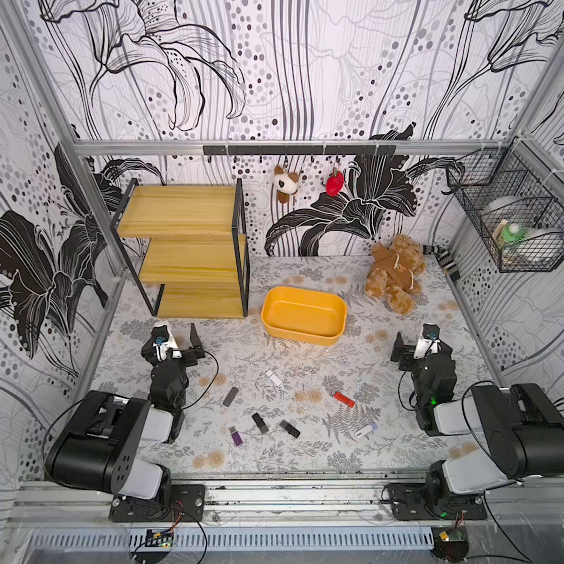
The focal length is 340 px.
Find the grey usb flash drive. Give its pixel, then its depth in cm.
(232, 395), 92.2 cm
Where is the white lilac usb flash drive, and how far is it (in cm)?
(367, 429), 85.1 cm
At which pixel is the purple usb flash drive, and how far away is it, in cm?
(236, 435), 84.7 cm
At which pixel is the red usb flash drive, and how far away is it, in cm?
(341, 397), 90.3 cm
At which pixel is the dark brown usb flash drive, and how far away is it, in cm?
(284, 424), 86.3 cm
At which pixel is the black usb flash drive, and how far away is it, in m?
(256, 418), 0.874 m
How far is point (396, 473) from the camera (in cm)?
81.3
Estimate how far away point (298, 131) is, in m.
0.930
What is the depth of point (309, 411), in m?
0.887
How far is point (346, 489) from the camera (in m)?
0.775
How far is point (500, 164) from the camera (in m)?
0.963
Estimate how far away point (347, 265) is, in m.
1.222
